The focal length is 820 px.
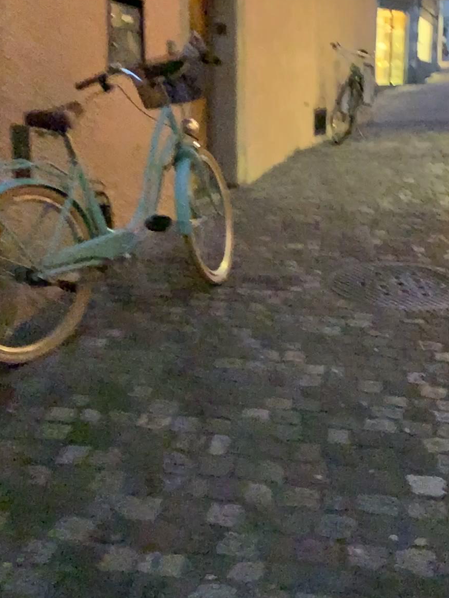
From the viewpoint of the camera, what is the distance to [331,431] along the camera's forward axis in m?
2.43

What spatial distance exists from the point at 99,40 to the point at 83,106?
0.40m

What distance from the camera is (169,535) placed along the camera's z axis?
1.98 m

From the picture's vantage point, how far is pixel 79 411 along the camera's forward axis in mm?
2557

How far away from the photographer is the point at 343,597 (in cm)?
178

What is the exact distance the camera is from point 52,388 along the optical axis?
2734 millimetres

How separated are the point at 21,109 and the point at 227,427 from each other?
1670 mm

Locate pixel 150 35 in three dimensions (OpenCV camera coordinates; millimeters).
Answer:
(-423, -1483, 4548)

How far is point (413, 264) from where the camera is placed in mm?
3877

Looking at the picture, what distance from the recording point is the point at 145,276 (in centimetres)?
370

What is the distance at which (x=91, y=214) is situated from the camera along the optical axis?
316 centimetres

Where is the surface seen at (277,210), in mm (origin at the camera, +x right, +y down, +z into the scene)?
(317, -527, 4839)

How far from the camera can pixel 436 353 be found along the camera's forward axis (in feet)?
9.66

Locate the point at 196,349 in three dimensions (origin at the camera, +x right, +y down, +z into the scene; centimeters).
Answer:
(-10, 18, 297)

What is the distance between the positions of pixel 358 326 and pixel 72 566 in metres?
1.63
